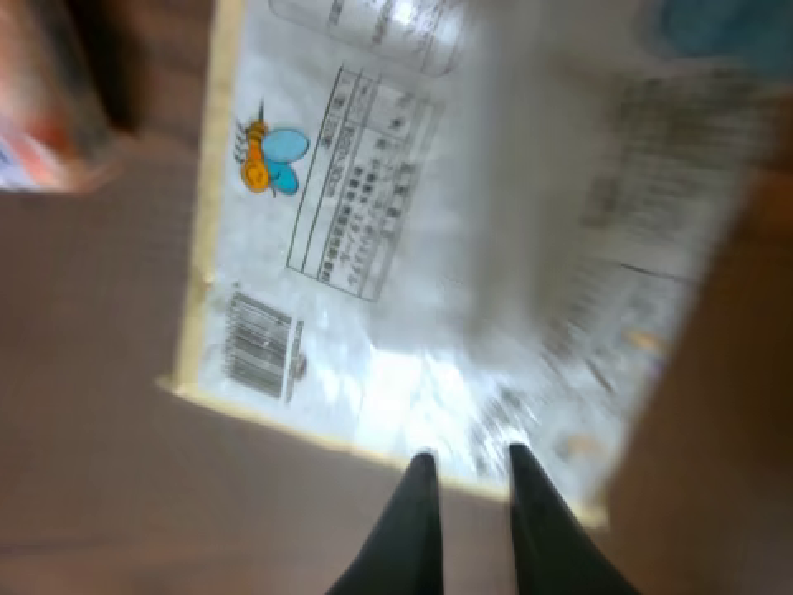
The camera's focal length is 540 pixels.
**Question:** What horizontal-and-vertical displacement aligns the gripper with the orange pack, in mm? Roughly is fine.
**Answer:** Left 87 mm, up 56 mm.

**Question:** would 92 mm of forward travel leave the gripper short of the orange pack
**Answer:** No.

